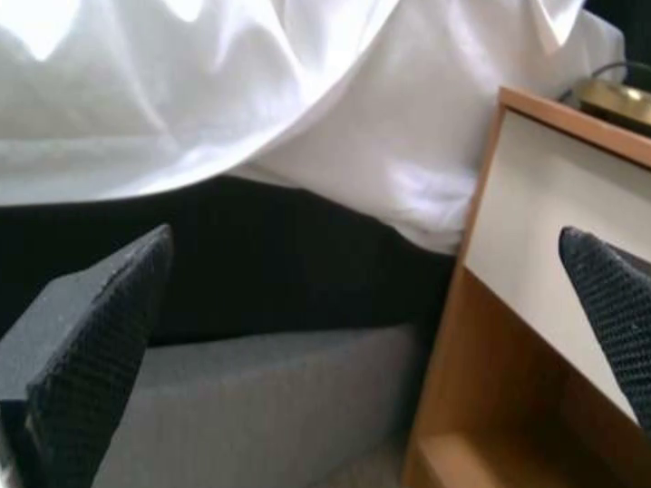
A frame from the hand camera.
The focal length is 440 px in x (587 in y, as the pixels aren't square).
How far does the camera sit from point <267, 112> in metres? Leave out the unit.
0.320
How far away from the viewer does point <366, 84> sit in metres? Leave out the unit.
0.427
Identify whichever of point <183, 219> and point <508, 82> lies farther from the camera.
point <508, 82>
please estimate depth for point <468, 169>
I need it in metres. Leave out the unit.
0.524
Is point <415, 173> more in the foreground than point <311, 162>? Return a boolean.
False
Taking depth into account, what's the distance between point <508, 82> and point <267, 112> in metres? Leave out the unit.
0.323
